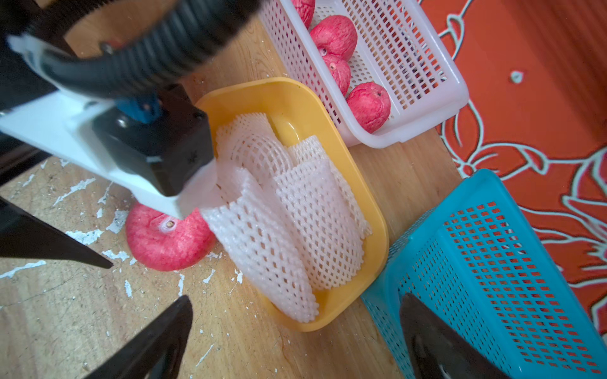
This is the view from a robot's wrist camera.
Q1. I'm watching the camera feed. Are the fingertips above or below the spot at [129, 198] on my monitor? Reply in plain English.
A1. The fingertips appear below the spot at [129, 198] in the camera image.

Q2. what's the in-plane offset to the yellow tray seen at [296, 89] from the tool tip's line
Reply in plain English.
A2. Lining the jaws up with the yellow tray seen at [296, 89] requires a translation of 4 millimeters left and 69 millimeters up.

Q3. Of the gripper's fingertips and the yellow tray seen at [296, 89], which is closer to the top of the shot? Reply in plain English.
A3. The yellow tray seen at [296, 89] is nearer the top of the shot than the gripper's fingertips.

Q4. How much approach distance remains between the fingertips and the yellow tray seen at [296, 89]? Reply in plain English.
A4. Depth-wise, along the approach, the yellow tray seen at [296, 89] lies in front of the fingers by 230 millimeters.

